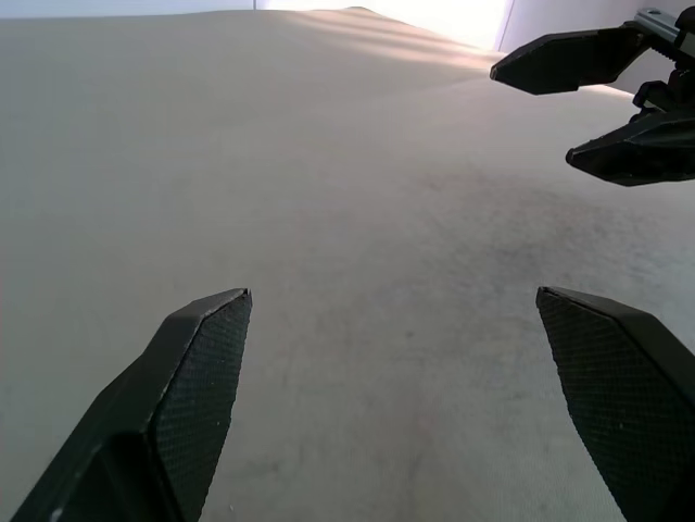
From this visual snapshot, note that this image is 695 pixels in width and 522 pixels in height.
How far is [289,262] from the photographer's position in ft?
0.695

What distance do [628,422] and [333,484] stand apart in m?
0.089

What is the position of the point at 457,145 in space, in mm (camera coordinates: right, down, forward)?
(88, -95, 344)

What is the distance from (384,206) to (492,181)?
0.302ft

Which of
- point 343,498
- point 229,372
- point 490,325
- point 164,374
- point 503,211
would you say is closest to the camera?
point 164,374

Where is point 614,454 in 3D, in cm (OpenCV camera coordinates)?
(4.7, 3.4, 7.4)

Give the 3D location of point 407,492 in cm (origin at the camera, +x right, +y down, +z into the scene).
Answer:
(1.9, 7.1, 13.1)

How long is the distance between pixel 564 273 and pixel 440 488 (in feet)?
0.485

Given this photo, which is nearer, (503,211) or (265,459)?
(265,459)

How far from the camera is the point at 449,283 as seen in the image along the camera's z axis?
21.7 cm

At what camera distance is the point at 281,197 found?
0.839ft

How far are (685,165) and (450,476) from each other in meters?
0.145

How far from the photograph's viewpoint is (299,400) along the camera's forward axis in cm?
15.3

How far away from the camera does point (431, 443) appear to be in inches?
5.75

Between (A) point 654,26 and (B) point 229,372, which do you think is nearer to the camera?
(B) point 229,372

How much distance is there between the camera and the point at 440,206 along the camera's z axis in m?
0.271

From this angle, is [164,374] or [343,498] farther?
[343,498]

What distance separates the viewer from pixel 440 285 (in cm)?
21.4

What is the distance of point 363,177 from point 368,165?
17mm

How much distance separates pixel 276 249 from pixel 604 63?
196 mm

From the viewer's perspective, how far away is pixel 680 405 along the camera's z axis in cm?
6.0

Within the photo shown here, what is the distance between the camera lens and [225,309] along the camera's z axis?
0.288 feet

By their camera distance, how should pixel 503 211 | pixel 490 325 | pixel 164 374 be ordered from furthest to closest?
pixel 503 211, pixel 490 325, pixel 164 374
